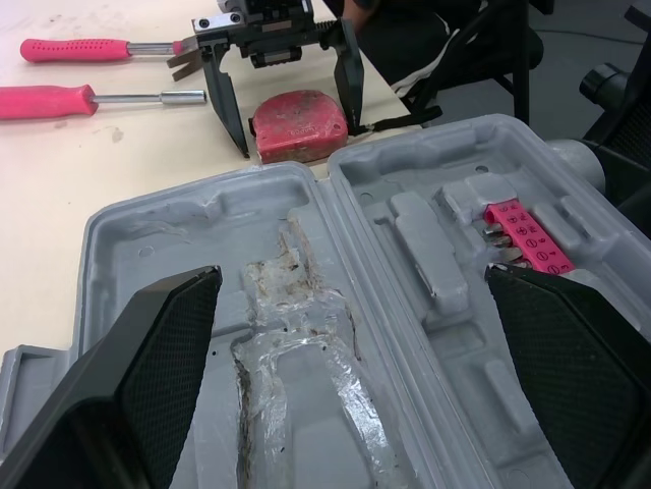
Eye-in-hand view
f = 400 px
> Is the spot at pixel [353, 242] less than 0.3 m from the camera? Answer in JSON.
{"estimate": true}
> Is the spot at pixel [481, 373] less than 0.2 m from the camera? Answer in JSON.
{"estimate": true}
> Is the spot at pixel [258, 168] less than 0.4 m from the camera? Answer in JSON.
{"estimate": true}
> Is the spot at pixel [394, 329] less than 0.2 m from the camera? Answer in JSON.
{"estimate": true}
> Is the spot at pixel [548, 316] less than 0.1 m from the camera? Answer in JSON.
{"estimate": true}
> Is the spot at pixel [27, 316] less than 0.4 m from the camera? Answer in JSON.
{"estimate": true}
